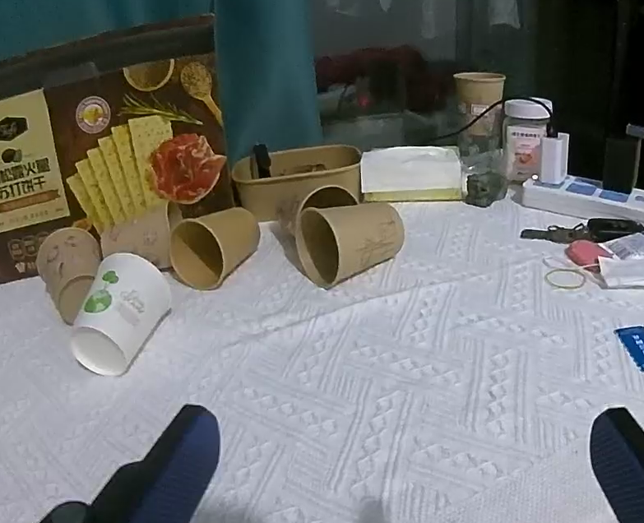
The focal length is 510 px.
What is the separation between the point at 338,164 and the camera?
0.69 m

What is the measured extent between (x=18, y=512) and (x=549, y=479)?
33.2 centimetres

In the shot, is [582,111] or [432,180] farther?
[582,111]

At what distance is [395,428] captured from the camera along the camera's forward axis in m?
0.30

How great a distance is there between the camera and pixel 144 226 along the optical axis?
1.669ft

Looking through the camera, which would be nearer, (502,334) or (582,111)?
(502,334)

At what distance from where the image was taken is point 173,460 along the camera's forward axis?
92 millimetres

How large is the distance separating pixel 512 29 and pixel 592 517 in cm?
130.2

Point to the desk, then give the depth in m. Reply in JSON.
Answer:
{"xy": [395, 377], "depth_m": 0.346}

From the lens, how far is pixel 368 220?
46.2cm

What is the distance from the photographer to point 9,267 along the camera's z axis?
54.9 centimetres

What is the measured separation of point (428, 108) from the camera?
1136 mm

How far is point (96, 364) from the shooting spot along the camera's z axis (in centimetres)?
37.7

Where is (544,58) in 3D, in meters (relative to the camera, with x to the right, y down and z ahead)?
(0.559, -0.532, 1.139)

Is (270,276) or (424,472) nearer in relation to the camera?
(424,472)

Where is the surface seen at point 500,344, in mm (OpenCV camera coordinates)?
(134, 64, 363)

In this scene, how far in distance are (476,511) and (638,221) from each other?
414 millimetres

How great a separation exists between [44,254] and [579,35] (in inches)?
46.39
